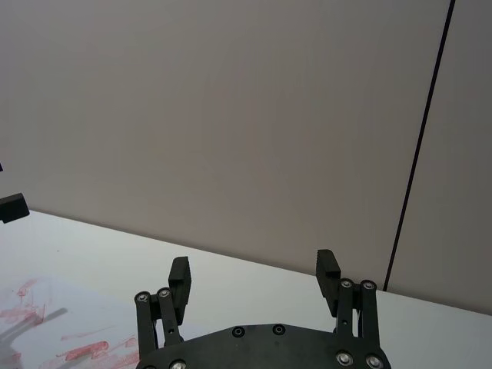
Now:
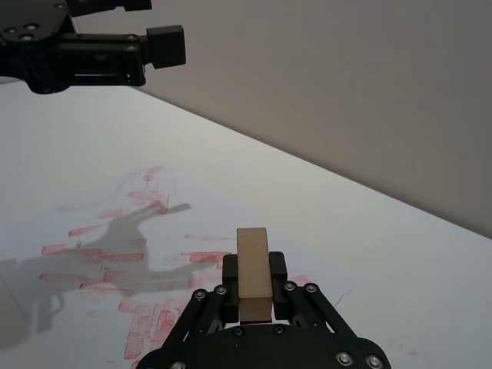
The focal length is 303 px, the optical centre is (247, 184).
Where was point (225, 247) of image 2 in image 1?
[100, 338]
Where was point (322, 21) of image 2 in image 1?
[161, 139]
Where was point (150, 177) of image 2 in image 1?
[24, 291]
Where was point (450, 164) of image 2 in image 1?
[270, 227]
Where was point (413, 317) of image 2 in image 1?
hidden
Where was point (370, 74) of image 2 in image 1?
[202, 173]
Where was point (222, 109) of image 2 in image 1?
[96, 212]
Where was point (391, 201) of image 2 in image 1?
[241, 262]
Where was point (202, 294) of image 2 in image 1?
on the gripper
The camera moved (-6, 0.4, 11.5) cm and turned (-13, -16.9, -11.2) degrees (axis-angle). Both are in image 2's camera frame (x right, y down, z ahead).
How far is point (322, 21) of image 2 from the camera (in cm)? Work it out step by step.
Same point in image 1: (161, 139)
Lens distortion: small
With the camera's turn undone = (161, 139) rotated by (13, 16.9, 11.2) degrees = (267, 60)
Shift in x = 267 - 322 = -55 px
Pixels from centre = 267 - 247 = 20 px
Depth = (focal length * move right - pixels from centre * move ahead) / shift = (303 * (-6) - 20 * 11.5) / (-55) = (-1818 - 230) / (-55) = -2048 / (-55) = 37.2 cm
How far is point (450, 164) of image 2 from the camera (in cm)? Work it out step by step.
Same point in image 1: (270, 227)
Lens distortion: small
With the camera's turn undone = (270, 227) rotated by (13, 16.9, 11.2) degrees = (361, 171)
Shift in x = 361 - 450 = -89 px
Pixels from centre = 361 - 247 = 114 px
Depth = (focal length * move right - pixels from centre * move ahead) / shift = (303 * (-6) - 114 * 11.5) / (-89) = (-1818 - 1311) / (-89) = -3129 / (-89) = 35.2 cm
